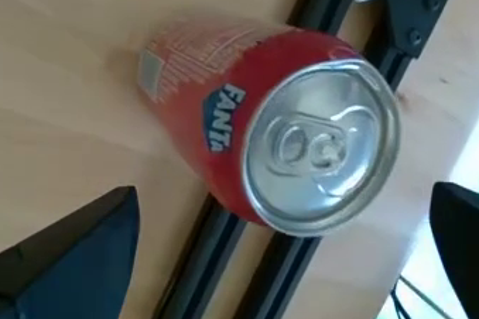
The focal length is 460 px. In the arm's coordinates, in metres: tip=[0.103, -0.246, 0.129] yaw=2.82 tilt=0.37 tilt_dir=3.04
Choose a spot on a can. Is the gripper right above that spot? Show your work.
Can: pixel (270, 100)
Going straight down, the gripper lands at: (256, 190)
Offset right in the picture ≈ 0.004 m
Offset up in the picture ≈ 0.023 m
Picture right, in the arm's axes = (cos(yaw), sin(yaw)) = (cos(2.82), sin(2.82)) = (-0.949, 0.316)
Picture up, in the arm's axes = (-sin(yaw), cos(yaw)) = (-0.316, -0.949)
Move = offset right × picture right + offset up × picture up = 0.004 × (-0.949, 0.316) + 0.023 × (-0.316, -0.949) = (-0.011, -0.021) m
Goal = tip + move = (0.103, -0.246) + (-0.011, -0.021) = (0.092, -0.267) m
Distance to move = √((-0.011)² + (-0.021)²) = 0.024 m
Lined up (within 0.02 m)? 0.024 ≥ 0.02, so no
